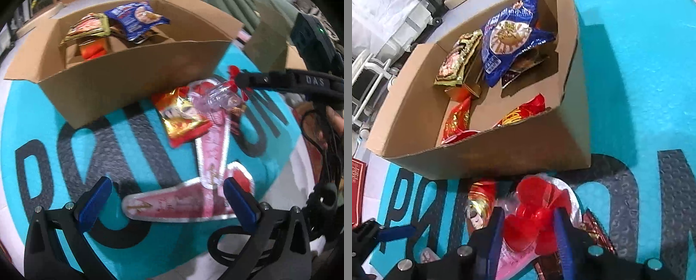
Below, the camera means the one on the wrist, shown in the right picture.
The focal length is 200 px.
Which is farther out, the spot at pixel (621, 42) or the spot at pixel (546, 161)? Return JSON.

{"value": "spot at pixel (621, 42)"}

How much extra distance from the camera does the spot at pixel (418, 124) have compared with the cardboard box at (497, 159) (centimeters)? Return JSON.

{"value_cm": 10.9}

Depth check: which is nearer the camera, the spot at pixel (398, 250) or the spot at pixel (381, 231)? Return JSON.

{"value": "spot at pixel (381, 231)"}

How far is the spot at pixel (680, 41) from where the picture was taken (centimeters)? Return JSON.

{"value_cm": 17.0}

Find the distance between the spot at pixel (381, 231) and the cardboard box at (497, 159). (in centimeters) Return JSON.

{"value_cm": 18.6}

